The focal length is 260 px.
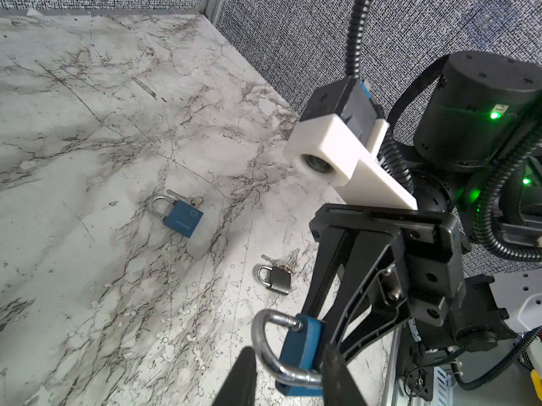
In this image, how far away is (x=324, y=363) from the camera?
0.081 metres

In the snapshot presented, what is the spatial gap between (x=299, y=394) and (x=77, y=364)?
0.204m

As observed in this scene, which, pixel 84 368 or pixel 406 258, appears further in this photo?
pixel 84 368

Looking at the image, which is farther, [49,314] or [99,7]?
[99,7]

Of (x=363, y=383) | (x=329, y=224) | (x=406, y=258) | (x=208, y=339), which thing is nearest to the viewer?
(x=406, y=258)

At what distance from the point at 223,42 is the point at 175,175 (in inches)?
15.71

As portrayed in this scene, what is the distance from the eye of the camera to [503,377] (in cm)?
48.6

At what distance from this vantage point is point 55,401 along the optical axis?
0.687 ft

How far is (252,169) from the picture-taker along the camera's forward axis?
1.476 feet

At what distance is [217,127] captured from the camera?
1.511ft

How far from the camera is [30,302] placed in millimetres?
233

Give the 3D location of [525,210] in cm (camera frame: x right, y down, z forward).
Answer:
(19.9, 0.5, 18.8)

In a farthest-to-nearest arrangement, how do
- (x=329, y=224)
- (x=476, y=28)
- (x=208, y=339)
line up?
(x=476, y=28) > (x=208, y=339) > (x=329, y=224)

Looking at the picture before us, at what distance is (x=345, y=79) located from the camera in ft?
0.438

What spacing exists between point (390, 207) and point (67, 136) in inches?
14.38

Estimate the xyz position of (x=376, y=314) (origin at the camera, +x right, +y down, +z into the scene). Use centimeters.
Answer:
(7.0, 6.9, 16.5)

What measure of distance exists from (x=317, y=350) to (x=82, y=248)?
25.6cm

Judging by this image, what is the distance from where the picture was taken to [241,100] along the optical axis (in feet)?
1.758

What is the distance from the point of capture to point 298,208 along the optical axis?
1.497 feet

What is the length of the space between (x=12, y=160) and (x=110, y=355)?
21.2 cm

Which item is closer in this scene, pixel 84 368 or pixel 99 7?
pixel 84 368

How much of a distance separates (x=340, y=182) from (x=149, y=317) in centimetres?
23.8

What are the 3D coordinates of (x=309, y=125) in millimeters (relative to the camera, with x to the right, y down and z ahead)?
(21, -38, 135)
